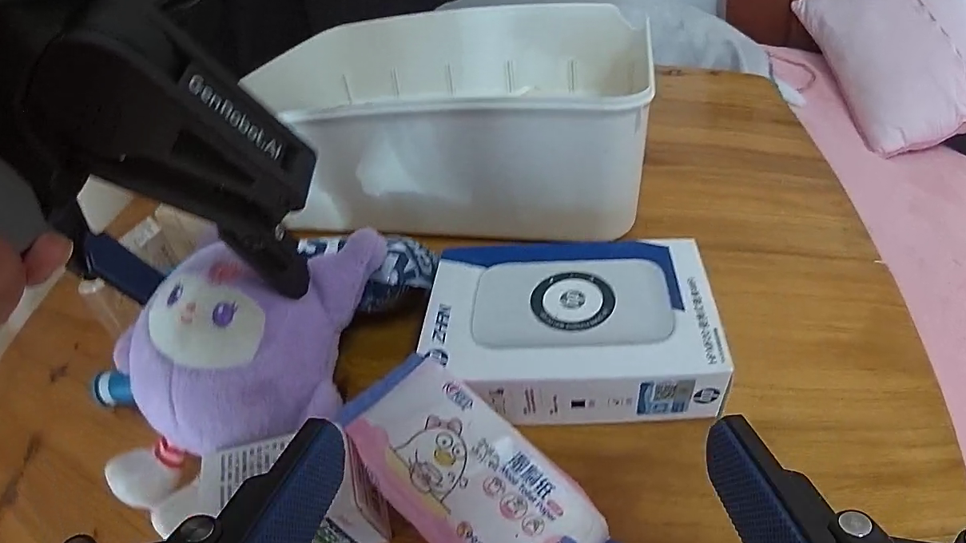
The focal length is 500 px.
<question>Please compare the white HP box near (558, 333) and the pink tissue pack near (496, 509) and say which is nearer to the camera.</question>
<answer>Pretty sure it's the pink tissue pack.</answer>
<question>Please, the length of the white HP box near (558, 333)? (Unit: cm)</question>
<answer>close to 11.1 centimetres</answer>
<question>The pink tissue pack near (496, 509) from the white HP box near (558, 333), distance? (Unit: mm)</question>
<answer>I get 68 millimetres.</answer>
